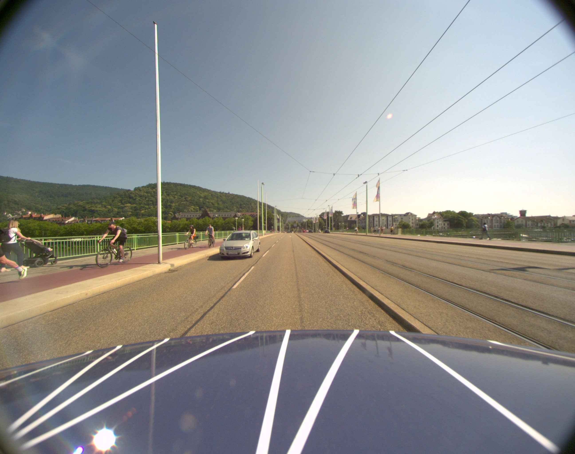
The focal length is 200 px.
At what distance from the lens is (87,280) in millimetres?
6216

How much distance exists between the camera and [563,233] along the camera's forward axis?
14.8 meters

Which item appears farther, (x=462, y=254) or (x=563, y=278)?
(x=462, y=254)

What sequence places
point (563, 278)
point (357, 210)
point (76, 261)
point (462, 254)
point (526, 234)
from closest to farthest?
1. point (563, 278)
2. point (76, 261)
3. point (462, 254)
4. point (526, 234)
5. point (357, 210)

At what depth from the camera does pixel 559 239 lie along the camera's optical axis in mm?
15012

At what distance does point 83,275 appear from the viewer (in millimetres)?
6825

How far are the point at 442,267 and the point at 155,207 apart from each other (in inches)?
453

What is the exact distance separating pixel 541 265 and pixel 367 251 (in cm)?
687

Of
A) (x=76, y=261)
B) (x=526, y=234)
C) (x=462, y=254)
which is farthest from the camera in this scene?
(x=526, y=234)

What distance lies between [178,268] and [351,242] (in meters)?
16.3

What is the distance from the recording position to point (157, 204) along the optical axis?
8301 millimetres

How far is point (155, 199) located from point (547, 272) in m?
14.0

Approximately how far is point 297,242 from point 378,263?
45.4 feet

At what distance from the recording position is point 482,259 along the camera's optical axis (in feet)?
32.6

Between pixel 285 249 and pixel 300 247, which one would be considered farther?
pixel 300 247

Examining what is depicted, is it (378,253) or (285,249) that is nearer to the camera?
(378,253)

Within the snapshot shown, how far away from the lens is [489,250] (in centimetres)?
1409

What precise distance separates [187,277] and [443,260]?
10.8m

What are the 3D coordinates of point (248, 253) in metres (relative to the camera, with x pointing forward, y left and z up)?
(10.38, 2.09, -1.23)

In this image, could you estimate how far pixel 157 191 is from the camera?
8290 mm

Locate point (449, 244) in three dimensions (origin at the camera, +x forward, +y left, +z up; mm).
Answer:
(18663, -14883, -1391)

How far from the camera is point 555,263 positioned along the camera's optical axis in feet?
28.4

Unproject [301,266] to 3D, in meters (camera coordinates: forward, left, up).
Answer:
(8.63, -0.57, -1.59)
